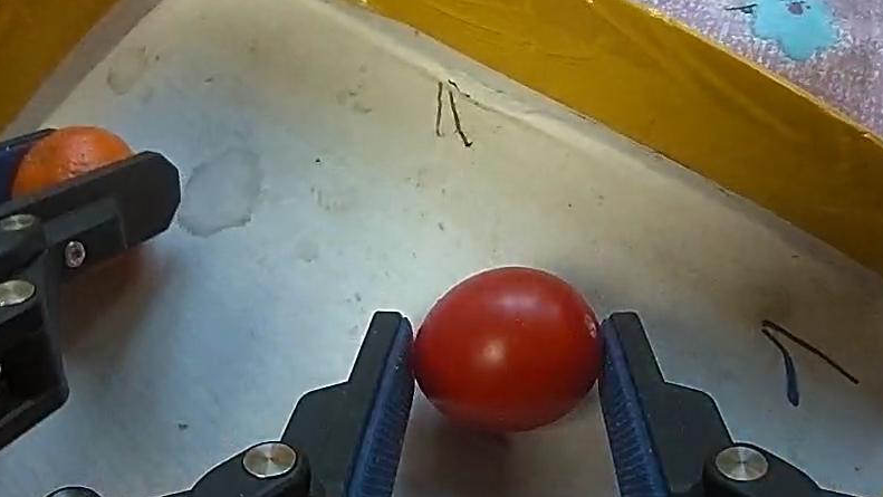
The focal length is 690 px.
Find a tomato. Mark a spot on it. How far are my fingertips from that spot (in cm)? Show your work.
Where the fingertips would meet: at (506, 343), depth: about 12.9 cm
Tomato: at (507, 347), depth: about 10.1 cm
Ahead = object depth - fingertip depth = 10.1 - 12.9 = -2.8 cm
Right of the fingertips: about 0.0 cm
Down from the fingertips: about -0.7 cm
Straight-line distance = sqrt(ahead^2 + right^2 + down^2) = sqrt((-2.8)^2 + 0.0^2 + (-0.7)^2) = 2.9 cm
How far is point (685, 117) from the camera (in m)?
0.132
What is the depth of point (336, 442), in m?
0.081
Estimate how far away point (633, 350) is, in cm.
10.1
